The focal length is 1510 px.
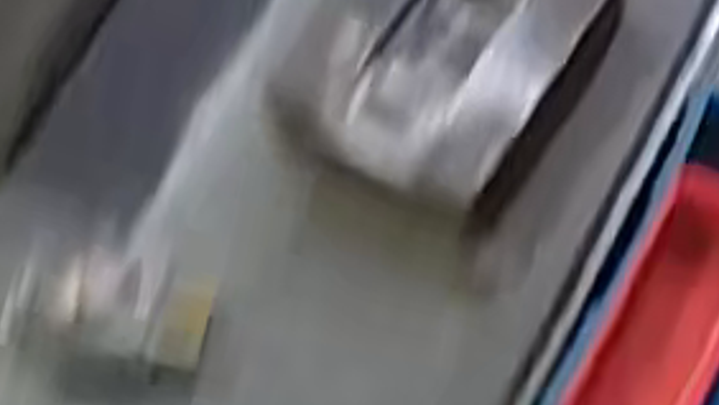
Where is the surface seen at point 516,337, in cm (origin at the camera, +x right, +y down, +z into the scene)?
(4.1, 3.6, 39.6)

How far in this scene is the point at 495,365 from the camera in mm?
398

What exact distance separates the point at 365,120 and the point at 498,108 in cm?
3.4

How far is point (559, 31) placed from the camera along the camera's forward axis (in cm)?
38.7

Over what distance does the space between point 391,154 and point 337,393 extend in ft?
0.225

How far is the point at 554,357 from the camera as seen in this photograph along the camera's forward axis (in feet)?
1.292

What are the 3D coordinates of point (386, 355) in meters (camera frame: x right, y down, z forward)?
(0.007, 0.041, 0.404)

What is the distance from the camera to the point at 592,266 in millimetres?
399

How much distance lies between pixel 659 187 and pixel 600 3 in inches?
2.02

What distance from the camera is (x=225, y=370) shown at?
0.408 metres

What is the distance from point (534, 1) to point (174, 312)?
121 mm

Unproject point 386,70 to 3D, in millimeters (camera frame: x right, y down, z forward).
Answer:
(7, -35, 402)

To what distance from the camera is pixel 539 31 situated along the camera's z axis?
15.17 inches

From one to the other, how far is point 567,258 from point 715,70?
68 millimetres

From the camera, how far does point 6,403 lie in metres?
0.400

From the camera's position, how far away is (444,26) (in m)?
0.404

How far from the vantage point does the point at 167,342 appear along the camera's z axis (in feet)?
1.259

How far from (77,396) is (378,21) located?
127 millimetres
